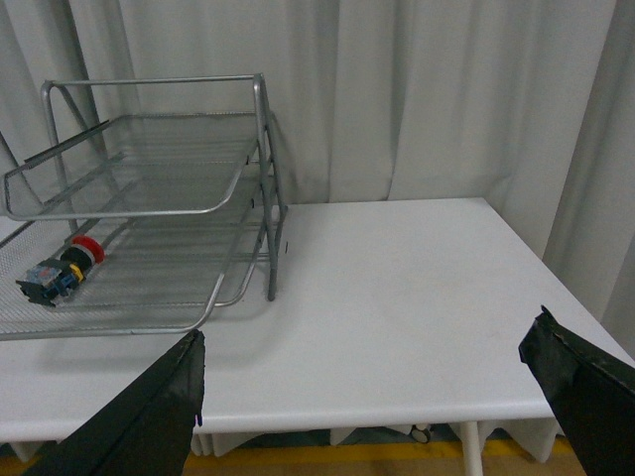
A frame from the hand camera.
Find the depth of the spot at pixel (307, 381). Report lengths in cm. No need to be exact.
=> It's roughly 42 cm from the lens.
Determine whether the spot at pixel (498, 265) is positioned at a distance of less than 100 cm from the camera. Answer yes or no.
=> yes
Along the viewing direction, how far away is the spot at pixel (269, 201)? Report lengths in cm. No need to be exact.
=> Its depth is about 54 cm.
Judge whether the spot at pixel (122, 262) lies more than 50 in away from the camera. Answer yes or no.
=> no
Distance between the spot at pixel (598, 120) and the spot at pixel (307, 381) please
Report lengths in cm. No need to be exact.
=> That's roughly 66 cm.
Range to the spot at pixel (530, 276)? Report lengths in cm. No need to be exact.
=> It's 58 cm away.
